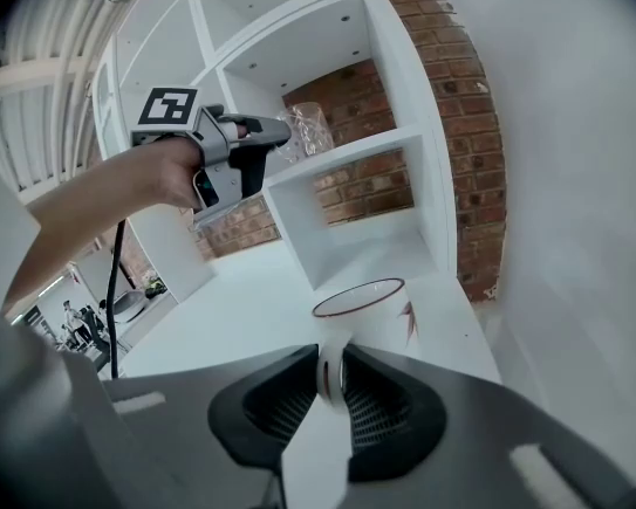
Question: Is the spot at 302,242 in excess of 8 in from the lens?
Answer: yes

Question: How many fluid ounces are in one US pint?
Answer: 16 fluid ounces

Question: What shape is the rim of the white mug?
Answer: The rim is round, looking like an oval from this angle.

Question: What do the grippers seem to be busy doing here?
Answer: Handling cups at a shelf

Question: What distance is there between the shelf board at 355,150 and the spot at 395,149 in inches? Answer in a sentence.
Answer: The actual distance between the shelf board at 355,150 and the spot at 395,149 is close to 12.8 in.

Question: Which one is closer up, the spot at 252,109 or the shelf board at 355,150? Answer in a sentence.
Answer: Between the shelf board at 355,150 and the spot at 252,109, the nearer to the camera turns out to be the shelf board at 355,150.

Question: closer to camera: the spot at 381,188 or the spot at 419,173? Answer in a sentence.
Answer: Comparing the spot at 381,188 with the spot at 419,173, the nearer to the camera is the spot at 419,173.

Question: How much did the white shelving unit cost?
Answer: Can't tell from the photo

